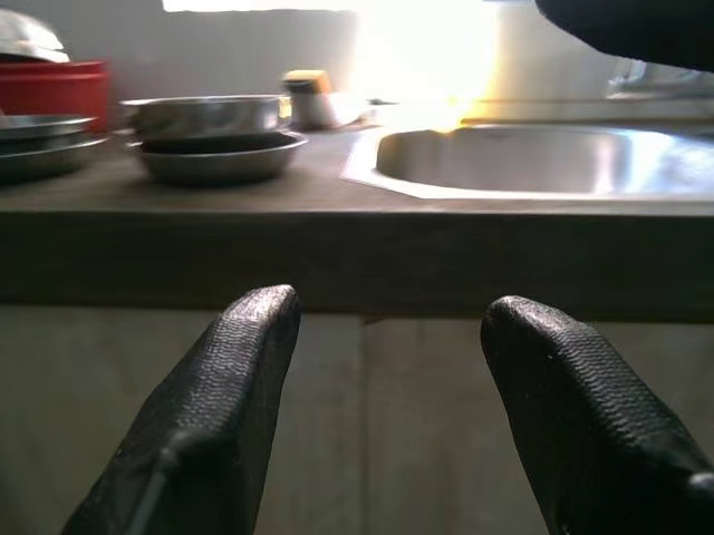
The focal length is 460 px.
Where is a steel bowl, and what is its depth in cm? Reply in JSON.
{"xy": [196, 117], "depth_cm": 36.3}
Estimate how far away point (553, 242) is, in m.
0.314
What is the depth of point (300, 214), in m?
0.319
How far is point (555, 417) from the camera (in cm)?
7.1
